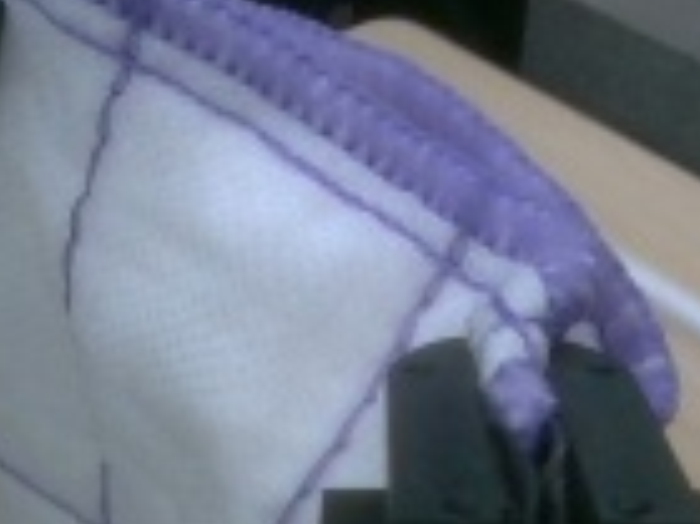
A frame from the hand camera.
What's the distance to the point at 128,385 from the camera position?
5.1 in
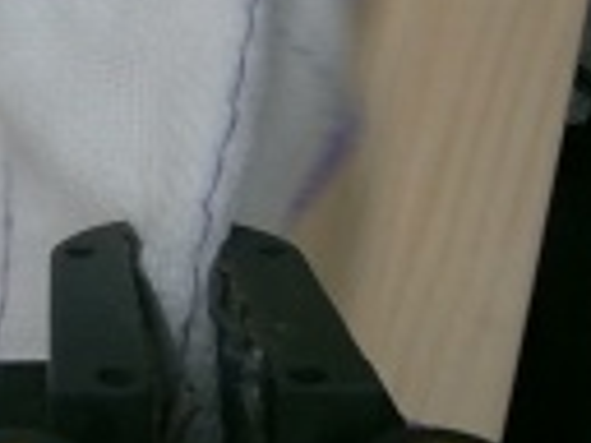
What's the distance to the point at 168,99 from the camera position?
5.6 in
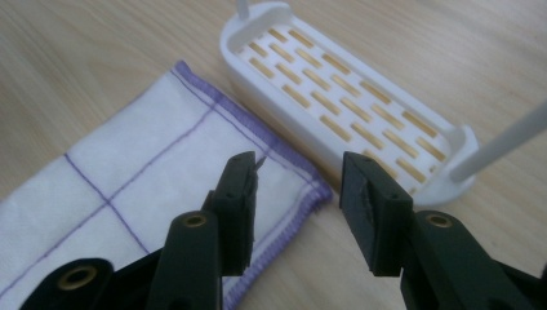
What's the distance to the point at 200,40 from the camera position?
8.4 in
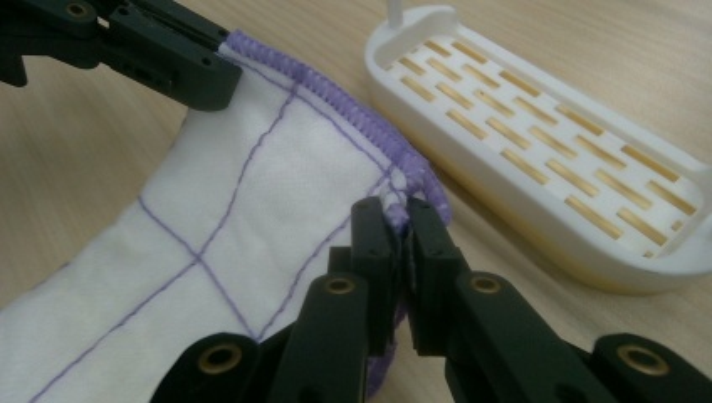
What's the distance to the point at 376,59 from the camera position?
7.0 in
